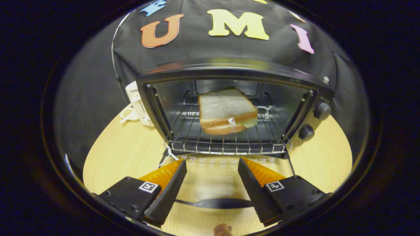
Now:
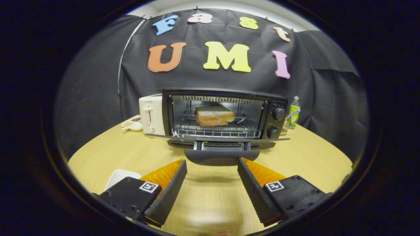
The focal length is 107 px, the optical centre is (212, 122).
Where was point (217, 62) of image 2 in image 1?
[226, 28]
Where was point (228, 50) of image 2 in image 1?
[238, 17]
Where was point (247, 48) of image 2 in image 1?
[260, 16]
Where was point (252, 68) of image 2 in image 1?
[270, 37]
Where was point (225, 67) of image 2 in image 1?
[237, 33]
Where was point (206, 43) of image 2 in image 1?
[208, 11]
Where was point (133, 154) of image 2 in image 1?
[133, 156]
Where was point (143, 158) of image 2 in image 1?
[144, 160]
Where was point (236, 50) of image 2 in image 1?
[248, 18]
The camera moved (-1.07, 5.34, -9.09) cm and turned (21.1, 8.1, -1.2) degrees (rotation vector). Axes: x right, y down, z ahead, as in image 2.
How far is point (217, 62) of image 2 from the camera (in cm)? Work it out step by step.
Same point in image 1: (226, 28)
Lens distortion: too large to triangulate
Estimated depth ≈ 58.5 cm
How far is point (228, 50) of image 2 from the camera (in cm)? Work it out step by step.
Same point in image 1: (238, 17)
Lens distortion: too large to triangulate
Estimated depth ≈ 56.7 cm
